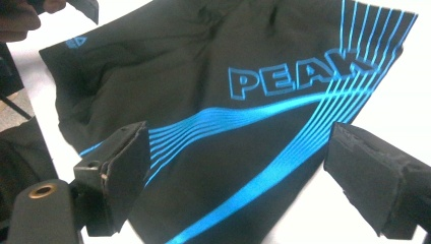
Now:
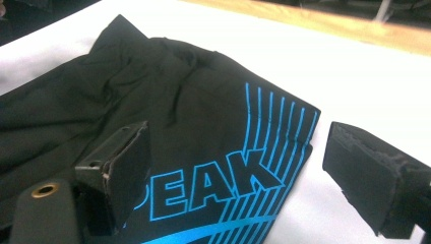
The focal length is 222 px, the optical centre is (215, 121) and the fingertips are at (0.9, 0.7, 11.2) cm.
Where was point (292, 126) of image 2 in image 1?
[387, 30]
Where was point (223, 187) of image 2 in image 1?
[325, 73]
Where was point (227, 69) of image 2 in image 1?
out of view
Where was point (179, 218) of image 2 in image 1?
[290, 92]
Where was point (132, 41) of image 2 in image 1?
out of view
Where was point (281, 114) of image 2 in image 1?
[375, 22]
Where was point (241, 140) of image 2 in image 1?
[337, 44]
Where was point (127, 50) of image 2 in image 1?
out of view
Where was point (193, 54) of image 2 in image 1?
out of view
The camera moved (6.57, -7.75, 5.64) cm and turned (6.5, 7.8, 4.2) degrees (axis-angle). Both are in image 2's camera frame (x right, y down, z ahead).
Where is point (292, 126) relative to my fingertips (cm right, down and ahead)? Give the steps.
Same point in image 1: (387, 30)
Lens distortion: small
Without the rotation = (387, 30) rotated by (-6.5, -7.8, -4.2) degrees = (332, 55)
Shift in y = 55 - 126 = -71 px
Pixels from centre = 55 - 121 = -66 px
Depth = (focal length * move down - pixels from centre * move ahead) / shift = (222 * (-7.75) - (-66) * 5.64) / (-71) = (-1720.5 - (-372.24)) / (-71) = -1348.26 / (-71) = 19.0 cm
Right of the camera = (x - centre x) * depth / focal length = (292 - 215) * 19.0 / 222 = 6.6 cm
Down from the camera = (y - centre y) * depth / focal length = (126 - 121) * 19.0 / 222 = 0.4 cm
From the fingertips = (right, down, depth) - fingertips = (6.6, 0.4, 19.0) - (0.9, 0.7, 11.2) = (5.7, -0.3, 7.8) cm
Between the fingers? no
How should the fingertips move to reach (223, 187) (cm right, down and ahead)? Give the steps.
Same point in image 1: (325, 73)
Lens distortion: small
Without the rotation = (325, 73) rotated by (-6.5, -7.8, -4.2) degrees = (285, 94)
Shift in y = 94 - 187 = -93 px
Pixels from centre = 94 - 121 = -27 px
Depth = (focal length * move down - pixels from centre * move ahead) / shift = (222 * (-7.75) - (-27) * 5.64) / (-93) = (-1720.5 - (-152.28)) / (-93) = -1568.22 / (-93) = 16.9 cm
Right of the camera = (x - centre x) * depth / focal length = (223 - 215) * 16.9 / 222 = 0.6 cm
Down from the camera = (y - centre y) * depth / focal length = (187 - 121) * 16.9 / 222 = 5.0 cm
From the fingertips = (right, down, depth) - fingertips = (0.6, 5.0, 16.9) - (0.9, 0.7, 11.2) = (-0.3, 4.3, 5.7) cm
Between the fingers? no
